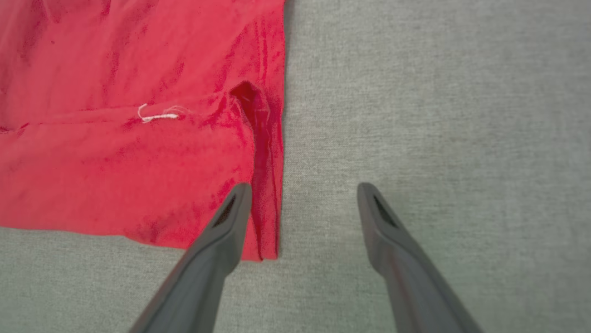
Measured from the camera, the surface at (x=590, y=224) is 12 centimetres away.
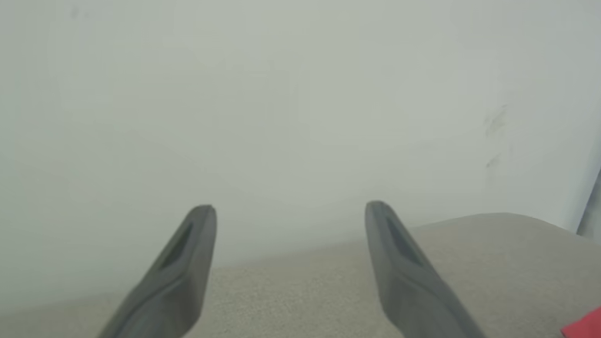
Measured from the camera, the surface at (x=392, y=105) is 63 centimetres away.
